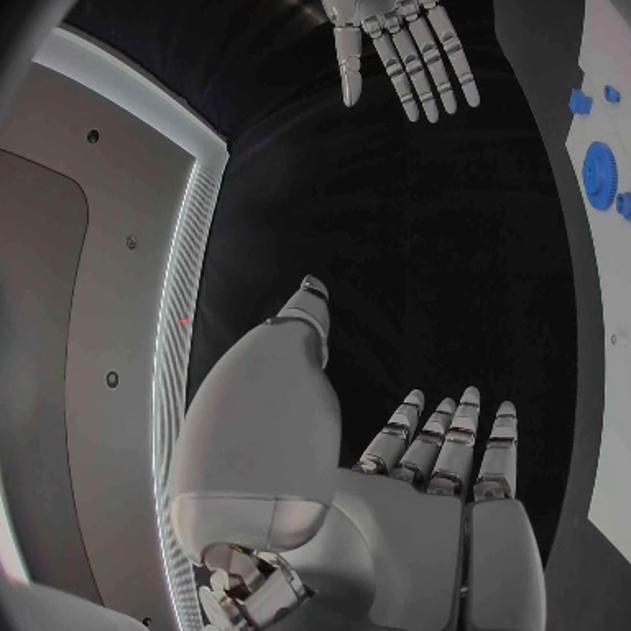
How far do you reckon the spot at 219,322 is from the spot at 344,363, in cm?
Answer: Somewhere around 69.6 centimetres.
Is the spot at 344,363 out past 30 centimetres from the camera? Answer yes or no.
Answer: Yes.
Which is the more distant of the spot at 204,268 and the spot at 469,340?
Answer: The spot at 204,268 is the farther one.
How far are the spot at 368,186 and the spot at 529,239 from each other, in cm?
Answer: About 46.4 centimetres.
